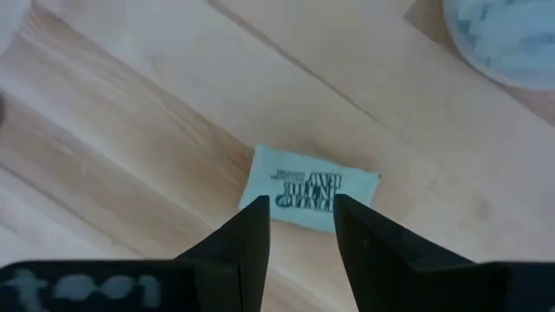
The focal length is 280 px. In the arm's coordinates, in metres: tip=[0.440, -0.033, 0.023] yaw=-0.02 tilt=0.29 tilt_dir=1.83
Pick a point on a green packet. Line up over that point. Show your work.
Green packet: pixel (301, 180)
Going straight down, the gripper lands at: (305, 195)
Gap right in the image: about -0.001 m
Gap up in the image: about 0.007 m
Image right, in the arm's axes = (cos(yaw), sin(yaw)) = (cos(-0.02), sin(-0.02)) = (1.000, -0.020)
Image up, in the arm's axes = (-sin(yaw), cos(yaw)) = (0.020, 1.000)
Move = gap right * image right + gap up * image up = -0.001 * (1.000, -0.020) + 0.007 * (0.020, 1.000) = (-0.001, 0.007) m
Target = tip + move = (0.440, -0.033) + (-0.001, 0.007) = (0.439, -0.026) m
Distance to move = sqrt((-0.001)^2 + 0.007^2) = 0.007 m
Lined up to begin with (within 0.02 m)? 0.007 < 0.02, so yes
